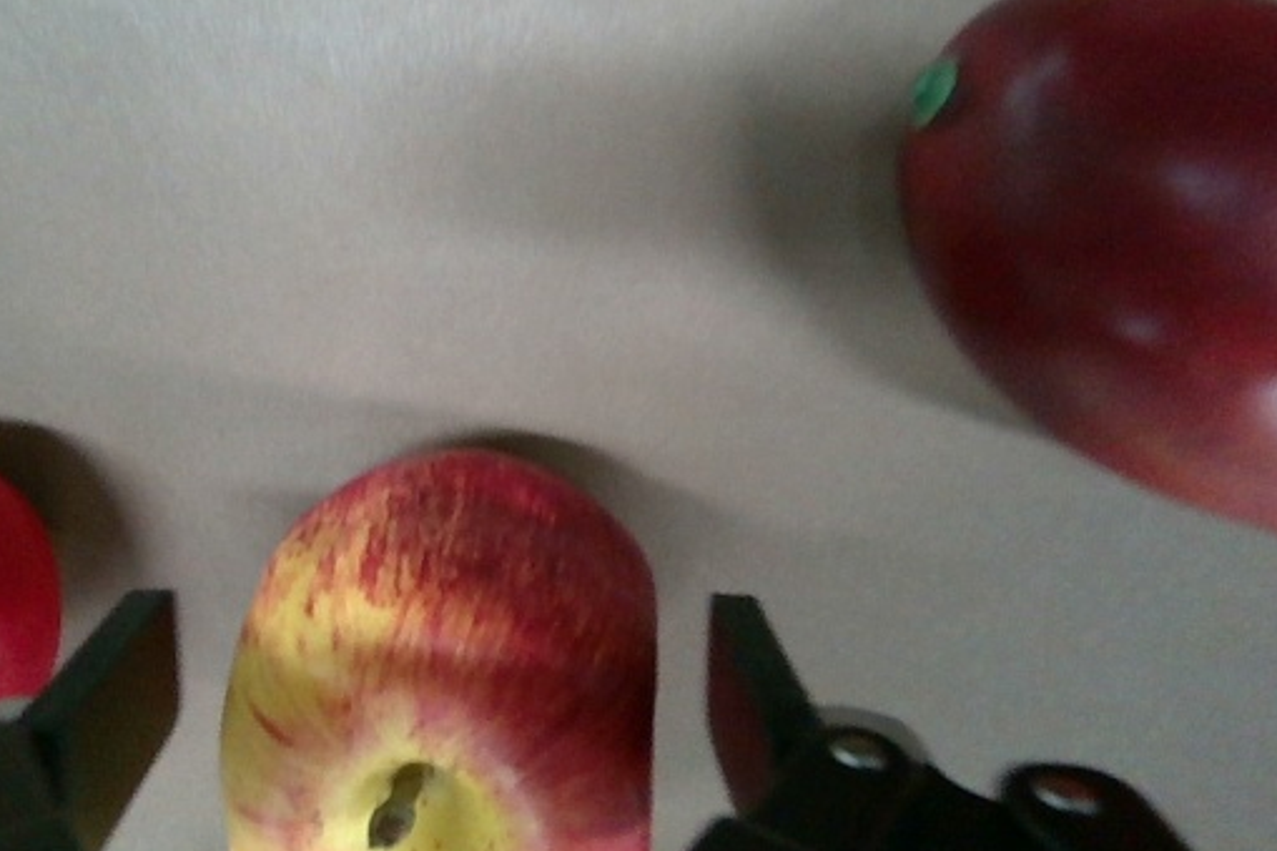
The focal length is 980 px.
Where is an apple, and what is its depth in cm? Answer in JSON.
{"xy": [440, 691], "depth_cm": 12.1}
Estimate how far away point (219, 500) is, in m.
0.20
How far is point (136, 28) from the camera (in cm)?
17.7
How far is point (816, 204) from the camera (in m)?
0.17
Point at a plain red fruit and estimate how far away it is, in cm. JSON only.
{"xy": [1100, 161], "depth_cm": 11.3}
